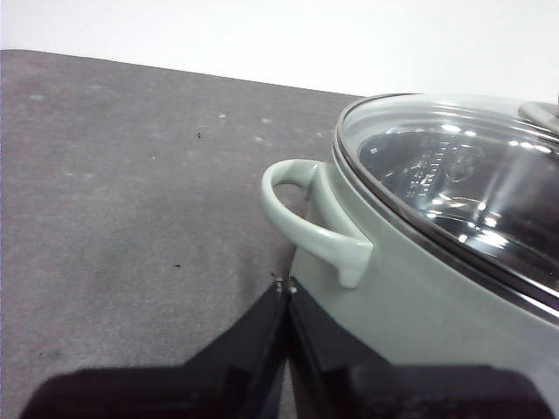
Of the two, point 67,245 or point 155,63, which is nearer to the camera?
point 67,245

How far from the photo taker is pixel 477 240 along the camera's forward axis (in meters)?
0.327

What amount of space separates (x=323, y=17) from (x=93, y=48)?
406 millimetres

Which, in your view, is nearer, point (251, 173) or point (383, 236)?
point (383, 236)

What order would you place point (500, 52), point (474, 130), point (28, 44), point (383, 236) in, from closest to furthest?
point (383, 236) → point (474, 130) → point (28, 44) → point (500, 52)

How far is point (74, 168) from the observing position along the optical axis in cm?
39.1

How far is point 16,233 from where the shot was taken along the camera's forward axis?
303 mm

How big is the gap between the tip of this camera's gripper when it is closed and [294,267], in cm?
11.7

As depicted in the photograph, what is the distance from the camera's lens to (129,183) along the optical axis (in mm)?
385

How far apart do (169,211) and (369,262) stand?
238mm

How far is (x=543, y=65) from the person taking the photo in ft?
2.592

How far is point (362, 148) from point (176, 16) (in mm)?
580

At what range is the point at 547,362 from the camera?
0.139 meters

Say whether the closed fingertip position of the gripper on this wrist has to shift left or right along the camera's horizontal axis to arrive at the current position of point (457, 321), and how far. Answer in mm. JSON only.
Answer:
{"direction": "right", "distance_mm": 64}

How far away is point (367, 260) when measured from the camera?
0.552 feet

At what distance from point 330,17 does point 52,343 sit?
0.667 meters

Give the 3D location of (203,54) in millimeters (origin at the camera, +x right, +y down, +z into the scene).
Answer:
(-150, -282, 720)

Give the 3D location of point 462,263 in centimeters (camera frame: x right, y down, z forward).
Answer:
(6.1, 1.8, 13.8)

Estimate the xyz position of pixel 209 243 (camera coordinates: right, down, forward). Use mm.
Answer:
(-65, 28, 333)

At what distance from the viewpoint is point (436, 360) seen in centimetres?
16.1

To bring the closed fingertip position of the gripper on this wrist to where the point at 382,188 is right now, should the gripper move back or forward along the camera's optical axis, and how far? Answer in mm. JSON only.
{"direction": "forward", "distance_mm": 28}

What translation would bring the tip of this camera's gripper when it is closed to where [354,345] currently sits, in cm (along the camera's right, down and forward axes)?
(1.5, 0.3, -4.6)

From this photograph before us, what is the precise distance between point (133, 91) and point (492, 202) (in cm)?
51.0

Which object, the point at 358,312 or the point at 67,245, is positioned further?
the point at 67,245

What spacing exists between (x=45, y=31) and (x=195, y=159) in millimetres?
444

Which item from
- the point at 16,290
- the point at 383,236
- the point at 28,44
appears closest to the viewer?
the point at 383,236

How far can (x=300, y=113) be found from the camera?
0.640m
